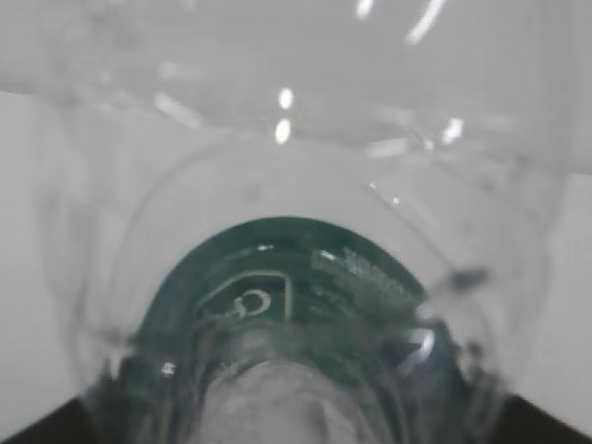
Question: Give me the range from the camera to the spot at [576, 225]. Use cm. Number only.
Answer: 32.8

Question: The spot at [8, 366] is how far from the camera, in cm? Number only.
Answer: 21.0

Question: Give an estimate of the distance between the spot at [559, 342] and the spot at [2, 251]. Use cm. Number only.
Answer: 27.7

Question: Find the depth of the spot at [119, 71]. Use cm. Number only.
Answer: 38.0

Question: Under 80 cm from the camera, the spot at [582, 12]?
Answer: yes

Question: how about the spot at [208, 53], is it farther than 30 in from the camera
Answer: no

